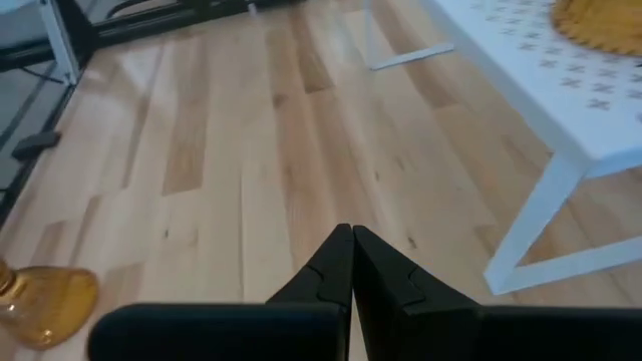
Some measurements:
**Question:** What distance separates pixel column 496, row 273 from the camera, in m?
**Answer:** around 0.226 m

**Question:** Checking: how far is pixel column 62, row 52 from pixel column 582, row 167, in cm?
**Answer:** around 68.0 cm

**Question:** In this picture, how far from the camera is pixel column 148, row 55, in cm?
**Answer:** around 55.0 cm

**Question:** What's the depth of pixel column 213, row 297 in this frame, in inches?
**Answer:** around 10.6 in

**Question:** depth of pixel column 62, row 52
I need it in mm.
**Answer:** around 521 mm

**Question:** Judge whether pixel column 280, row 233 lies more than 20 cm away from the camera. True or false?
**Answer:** true

